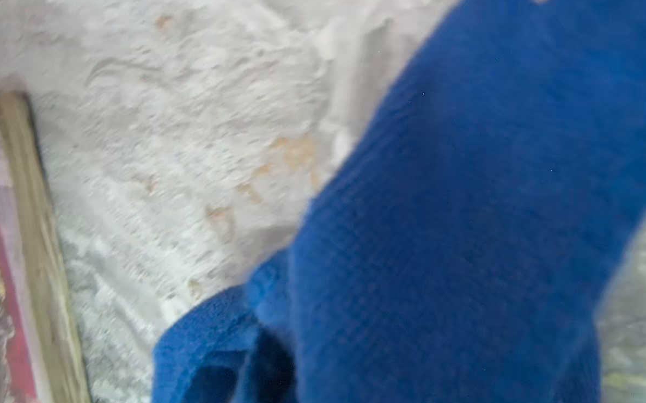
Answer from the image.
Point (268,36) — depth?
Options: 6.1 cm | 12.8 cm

12.8 cm

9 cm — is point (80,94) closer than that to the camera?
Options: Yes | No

No

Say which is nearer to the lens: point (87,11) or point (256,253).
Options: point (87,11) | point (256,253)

point (256,253)

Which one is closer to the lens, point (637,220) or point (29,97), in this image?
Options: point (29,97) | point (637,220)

point (637,220)

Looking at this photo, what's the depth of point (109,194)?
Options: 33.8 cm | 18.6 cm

18.6 cm

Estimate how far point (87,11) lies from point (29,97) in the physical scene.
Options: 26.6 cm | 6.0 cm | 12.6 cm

6.0 cm

